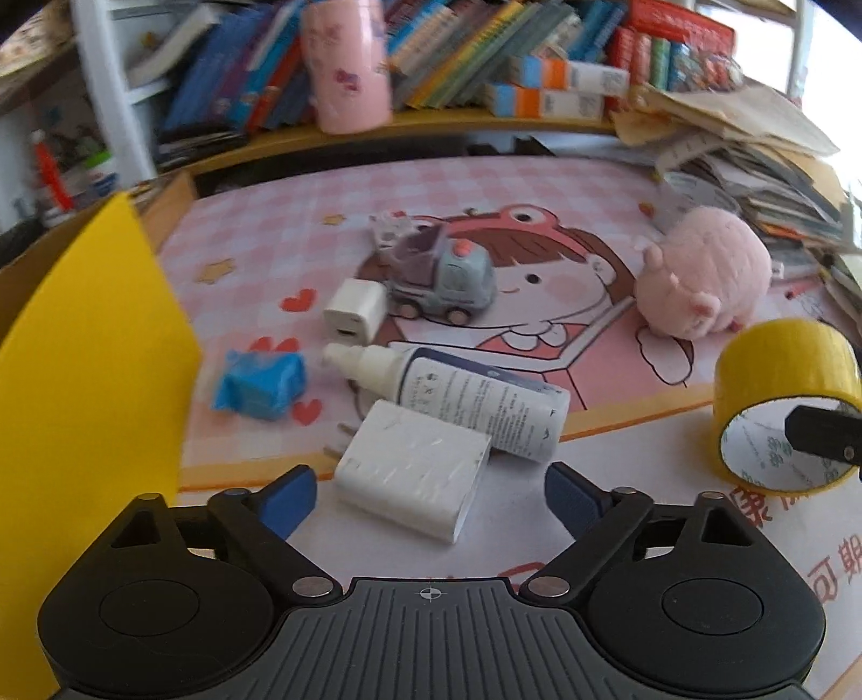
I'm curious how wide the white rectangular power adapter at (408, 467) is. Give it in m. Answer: 0.050 metres
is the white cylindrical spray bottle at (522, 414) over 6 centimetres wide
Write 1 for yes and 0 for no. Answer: 0
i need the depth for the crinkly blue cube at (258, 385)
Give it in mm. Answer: 173 millimetres
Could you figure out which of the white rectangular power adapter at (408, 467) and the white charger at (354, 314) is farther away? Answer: the white charger
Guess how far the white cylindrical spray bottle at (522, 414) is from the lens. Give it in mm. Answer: 154 millimetres
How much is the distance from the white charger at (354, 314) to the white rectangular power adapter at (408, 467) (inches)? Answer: 3.6 inches
